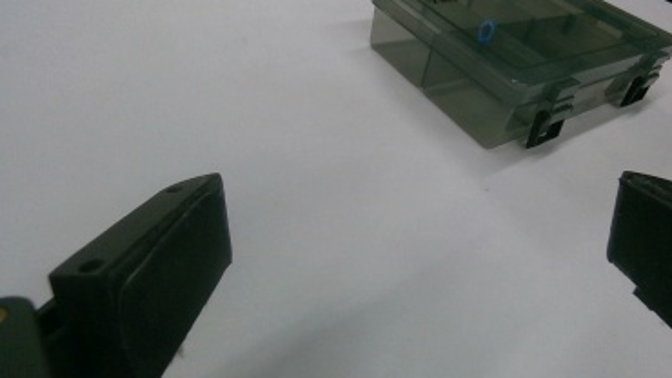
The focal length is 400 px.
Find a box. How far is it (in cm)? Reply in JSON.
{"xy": [516, 49], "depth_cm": 22.6}
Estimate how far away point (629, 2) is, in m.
0.514
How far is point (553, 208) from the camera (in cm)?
20.4
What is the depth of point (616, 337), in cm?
15.7
